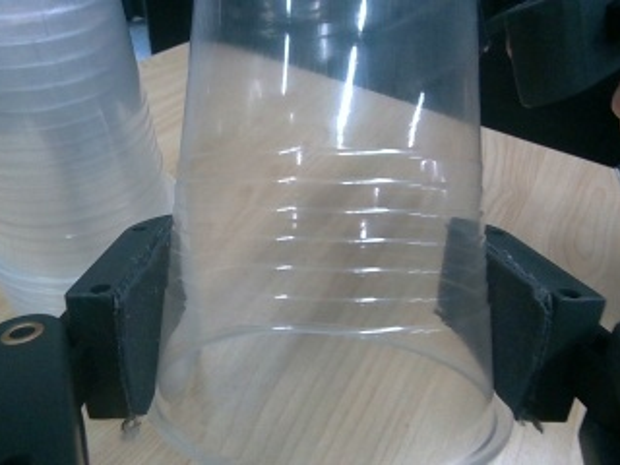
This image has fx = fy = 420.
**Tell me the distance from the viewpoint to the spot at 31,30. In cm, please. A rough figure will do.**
Looks like 9 centimeters.

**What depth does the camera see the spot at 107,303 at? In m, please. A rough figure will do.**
Estimated at 0.07 meters.

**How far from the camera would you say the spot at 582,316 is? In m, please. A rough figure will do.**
Somewhere near 0.07 meters.

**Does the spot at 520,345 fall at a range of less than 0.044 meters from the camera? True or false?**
false

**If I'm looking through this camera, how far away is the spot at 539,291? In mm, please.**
The depth is 75 millimeters.

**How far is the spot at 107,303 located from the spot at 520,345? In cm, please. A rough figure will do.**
Somewhere around 7 centimeters.

